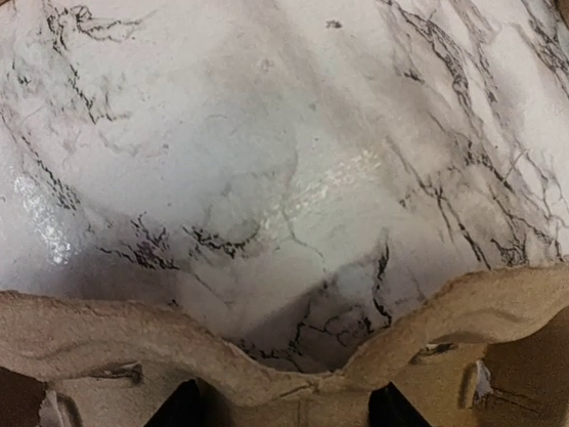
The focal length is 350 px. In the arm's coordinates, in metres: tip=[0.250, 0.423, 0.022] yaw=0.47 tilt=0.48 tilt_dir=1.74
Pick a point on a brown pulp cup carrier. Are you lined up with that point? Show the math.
Brown pulp cup carrier: at (536, 325)
Spot straight below the gripper: (285, 399)
Gap right in the picture ≈ 0.061 m
Gap up in the picture ≈ 0.024 m
Picture right, in the arm's axes = (cos(yaw), sin(yaw)) = (cos(0.47), sin(0.47)) = (0.892, 0.453)
Picture up, in the arm's axes = (-sin(yaw), cos(yaw)) = (-0.453, 0.892)
Move = gap right · picture right + gap up · picture up = 0.061 · (0.892, 0.453) + 0.024 · (-0.453, 0.892) = (0.044, 0.049) m
New position = tip + move = (0.250, 0.423) + (0.044, 0.049) = (0.294, 0.472) m
Distance to move = √(0.044² + 0.049²) = 0.066 m
Lined up (within 0.02 m)? 0.066 ≥ 0.02, so no
